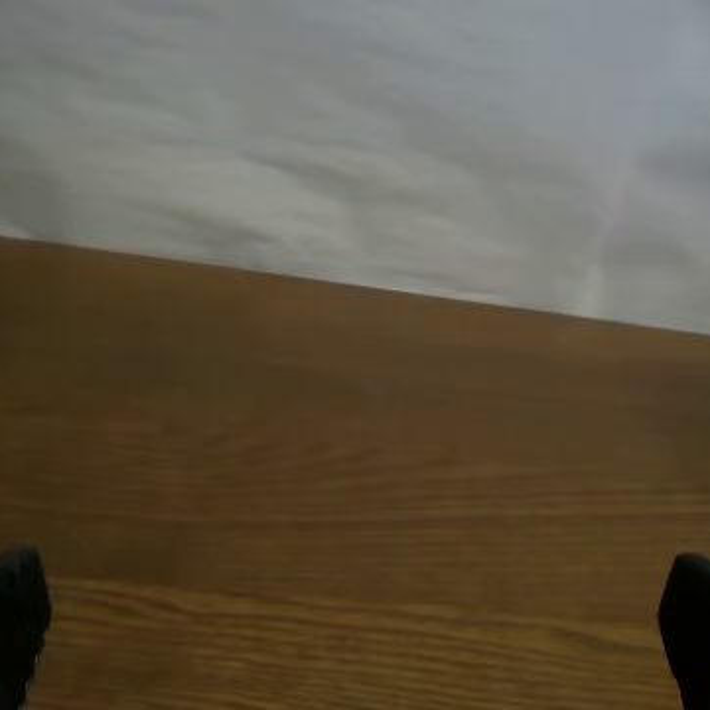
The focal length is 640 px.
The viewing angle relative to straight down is 60°.
